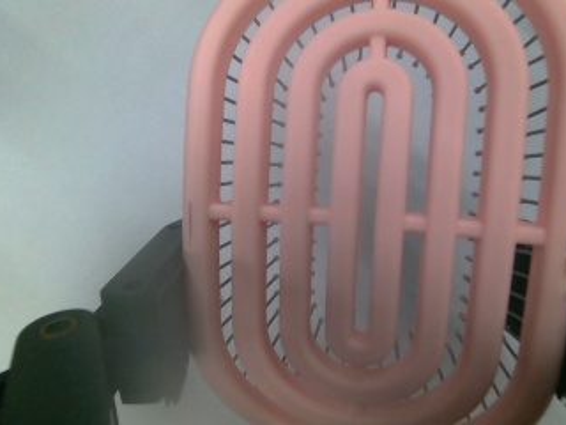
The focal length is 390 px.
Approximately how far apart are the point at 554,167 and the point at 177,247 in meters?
0.072

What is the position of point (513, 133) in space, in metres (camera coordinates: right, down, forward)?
(0.039, -0.013, 0.062)

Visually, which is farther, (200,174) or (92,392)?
(200,174)

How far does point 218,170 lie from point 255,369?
0.130 feet

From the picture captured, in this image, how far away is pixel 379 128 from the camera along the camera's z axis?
0.141 meters

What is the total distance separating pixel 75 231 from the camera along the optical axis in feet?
0.574

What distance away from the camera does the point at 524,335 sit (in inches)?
2.66

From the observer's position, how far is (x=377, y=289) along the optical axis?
2.77 inches

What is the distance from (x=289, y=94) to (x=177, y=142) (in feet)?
0.357

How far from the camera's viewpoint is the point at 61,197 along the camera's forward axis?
179mm

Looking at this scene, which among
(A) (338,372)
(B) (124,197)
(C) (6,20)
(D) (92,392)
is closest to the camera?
(D) (92,392)

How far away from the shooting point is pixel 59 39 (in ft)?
0.624

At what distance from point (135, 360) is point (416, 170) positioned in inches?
4.20

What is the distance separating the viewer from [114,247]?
6.68 inches

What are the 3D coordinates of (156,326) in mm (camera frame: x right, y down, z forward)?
(-21, 20, 68)

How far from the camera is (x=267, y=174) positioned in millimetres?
73

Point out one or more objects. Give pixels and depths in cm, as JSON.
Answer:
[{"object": "hairbrush", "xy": [390, 213], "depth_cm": 6.8}]

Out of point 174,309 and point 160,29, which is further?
point 160,29
